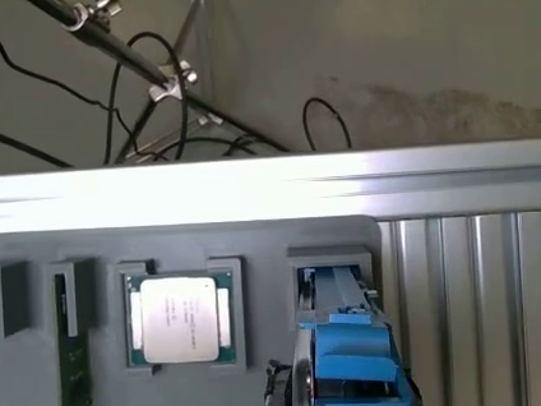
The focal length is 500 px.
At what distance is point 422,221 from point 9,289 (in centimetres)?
21.1

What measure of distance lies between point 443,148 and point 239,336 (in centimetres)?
14.3

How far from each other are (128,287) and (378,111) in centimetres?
91.3

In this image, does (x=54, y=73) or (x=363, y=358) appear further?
(x=54, y=73)

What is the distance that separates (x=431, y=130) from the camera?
1072mm

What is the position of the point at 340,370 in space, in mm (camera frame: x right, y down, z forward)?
(14, 34, 102)

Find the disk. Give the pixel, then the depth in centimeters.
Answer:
[352, 397], 10.1 centimeters

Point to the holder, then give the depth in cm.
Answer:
(250, 249), 26.1 cm

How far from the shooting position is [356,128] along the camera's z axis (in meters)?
1.09

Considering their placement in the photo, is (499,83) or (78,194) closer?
(78,194)

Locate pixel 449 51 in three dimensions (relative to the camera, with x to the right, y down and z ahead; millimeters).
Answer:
(392, -331, 1071)

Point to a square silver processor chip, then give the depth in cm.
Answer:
(180, 318), 25.0 cm

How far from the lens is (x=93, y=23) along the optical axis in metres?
0.46

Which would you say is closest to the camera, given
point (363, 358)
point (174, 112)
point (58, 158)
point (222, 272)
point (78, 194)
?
point (363, 358)

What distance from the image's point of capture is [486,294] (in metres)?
0.26

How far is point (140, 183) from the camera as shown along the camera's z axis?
27.0cm

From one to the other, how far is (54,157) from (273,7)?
1.942 ft

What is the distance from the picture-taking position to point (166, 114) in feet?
3.45

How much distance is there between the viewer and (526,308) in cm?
25.6

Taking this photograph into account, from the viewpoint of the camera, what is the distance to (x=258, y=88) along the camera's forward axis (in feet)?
3.62
